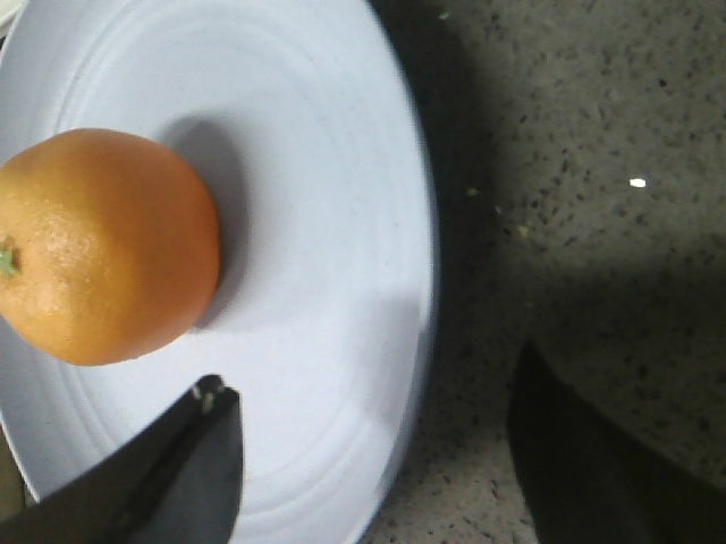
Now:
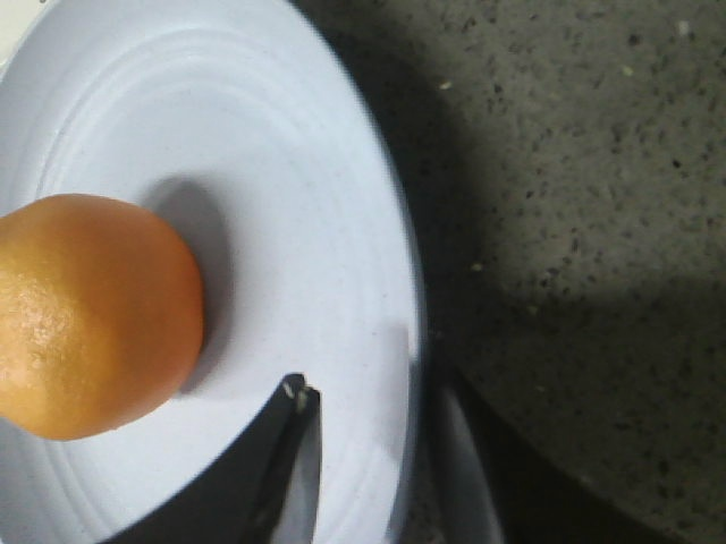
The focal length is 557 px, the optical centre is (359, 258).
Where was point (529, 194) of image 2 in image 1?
[523, 118]
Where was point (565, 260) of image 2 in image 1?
[555, 180]
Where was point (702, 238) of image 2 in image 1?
[685, 153]
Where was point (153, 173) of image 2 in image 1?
[166, 115]
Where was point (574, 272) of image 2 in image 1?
[564, 192]
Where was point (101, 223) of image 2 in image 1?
[118, 156]
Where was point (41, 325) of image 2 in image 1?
[66, 249]
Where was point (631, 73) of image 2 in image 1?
out of view
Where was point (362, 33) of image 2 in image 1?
out of view
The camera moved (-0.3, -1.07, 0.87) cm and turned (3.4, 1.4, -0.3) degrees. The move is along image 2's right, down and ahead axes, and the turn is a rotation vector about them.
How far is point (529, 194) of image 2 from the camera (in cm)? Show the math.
In image 1: (523, 118)
Lens distortion: small
Without the rotation = (523, 118) rotated by (-3.4, -1.4, 0.3) degrees = (507, 154)
Disparity in y = 154 - 194 = -40 px
Pixels from centre = 154 - 258 = -104 px
Depth = (focal length * move down - pixels from centre * move ahead) / disparity = (557 * (-1.07) - (-104) * 0.87) / (-40) = (-595.99 - (-90.48)) / (-40) = -505.51 / (-40) = 12.6 cm
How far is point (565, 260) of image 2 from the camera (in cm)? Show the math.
In image 1: (555, 180)
Lens distortion: small
Without the rotation = (555, 180) rotated by (-3.4, -1.4, 0.3) degrees = (539, 215)
Disparity in y = 215 - 260 = -45 px
Pixels from centre = 215 - 258 = -43 px
Depth = (focal length * move down - pixels from centre * move ahead) / disparity = (557 * (-1.07) - (-43) * 0.87) / (-45) = (-595.99 - (-37.41)) / (-45) = -558.58 / (-45) = 12.4 cm
